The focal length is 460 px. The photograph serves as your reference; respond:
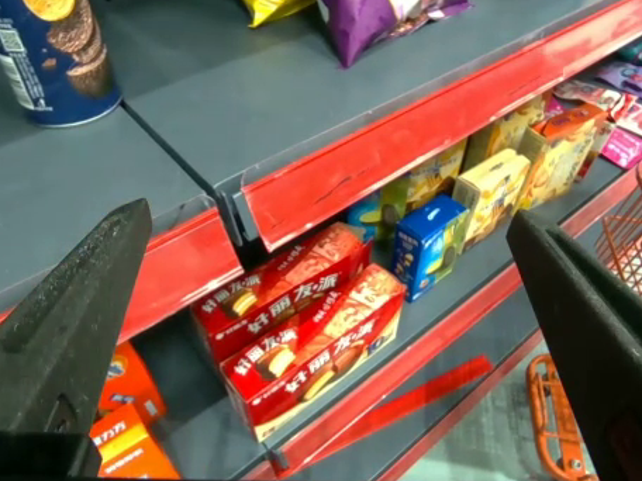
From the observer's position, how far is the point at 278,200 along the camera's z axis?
26.7cm

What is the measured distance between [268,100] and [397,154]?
9.4cm

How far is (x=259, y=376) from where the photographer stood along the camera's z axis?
496 mm

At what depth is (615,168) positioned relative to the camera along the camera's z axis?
914 mm

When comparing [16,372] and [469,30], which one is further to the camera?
[469,30]

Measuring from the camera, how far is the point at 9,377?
0.225 ft

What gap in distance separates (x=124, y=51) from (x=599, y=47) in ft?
1.361

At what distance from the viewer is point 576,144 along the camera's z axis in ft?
2.494

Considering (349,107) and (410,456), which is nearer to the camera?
(349,107)

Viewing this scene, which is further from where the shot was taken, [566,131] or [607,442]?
[566,131]

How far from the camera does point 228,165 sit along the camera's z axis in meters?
0.263

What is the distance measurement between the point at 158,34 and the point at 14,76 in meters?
0.146

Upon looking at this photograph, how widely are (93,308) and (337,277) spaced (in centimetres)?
54.2

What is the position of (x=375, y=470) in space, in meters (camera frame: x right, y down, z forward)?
(0.102, 0.445, 0.897)

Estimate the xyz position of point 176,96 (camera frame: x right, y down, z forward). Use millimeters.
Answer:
(-101, -100, 318)

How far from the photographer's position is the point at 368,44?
1.150 feet

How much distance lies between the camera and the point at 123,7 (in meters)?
0.415

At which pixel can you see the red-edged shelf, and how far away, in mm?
(407, 114), 314 mm
